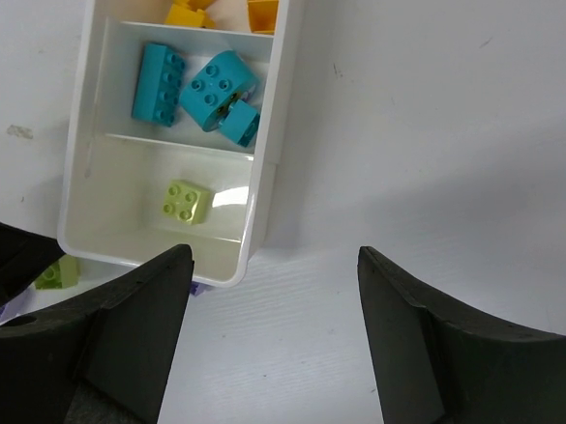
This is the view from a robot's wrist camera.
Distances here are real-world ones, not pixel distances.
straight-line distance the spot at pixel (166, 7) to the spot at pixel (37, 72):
15.1 cm
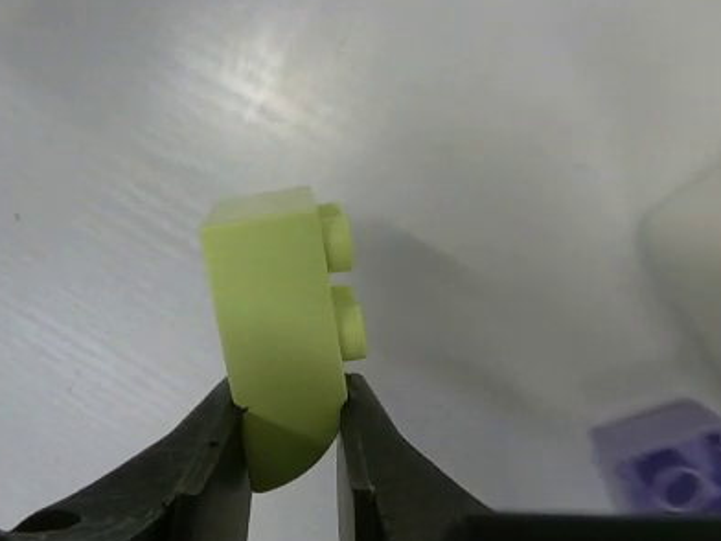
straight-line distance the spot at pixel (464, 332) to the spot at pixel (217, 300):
10.6 cm
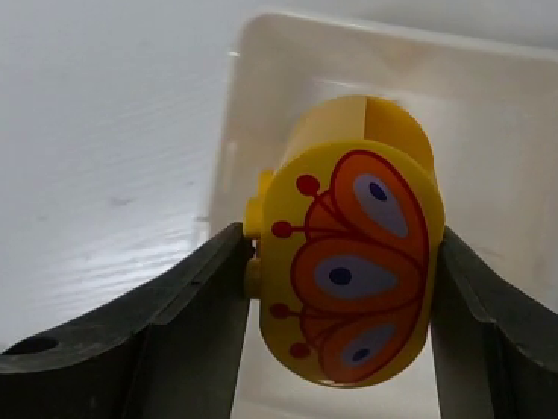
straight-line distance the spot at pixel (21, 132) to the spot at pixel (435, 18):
24.4 cm
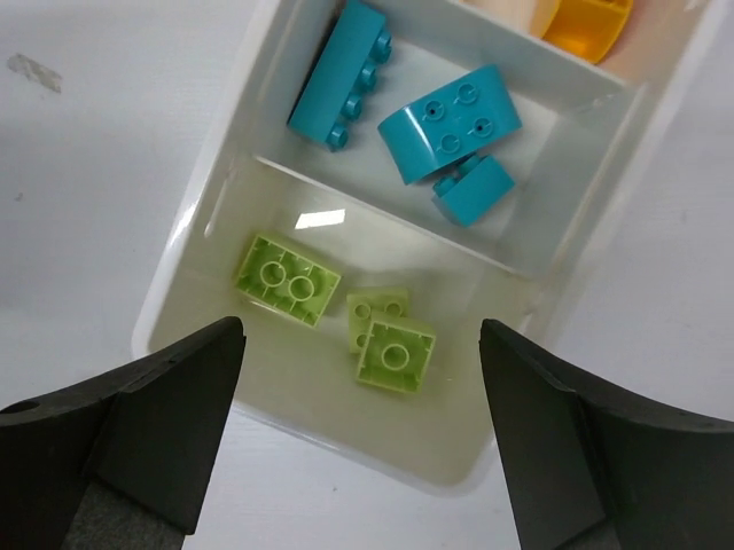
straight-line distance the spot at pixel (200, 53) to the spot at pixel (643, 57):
21.1 cm
